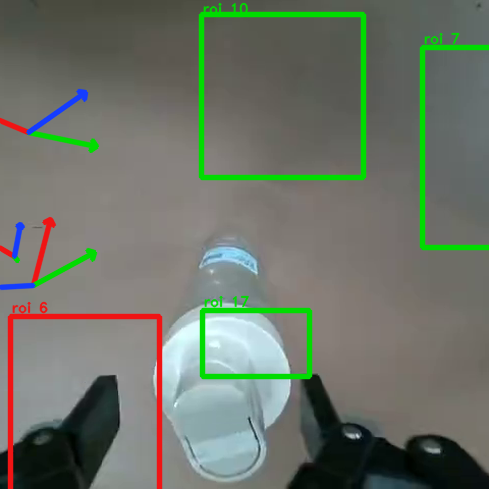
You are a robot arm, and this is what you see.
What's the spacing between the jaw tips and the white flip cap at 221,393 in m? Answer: Around 0.023m
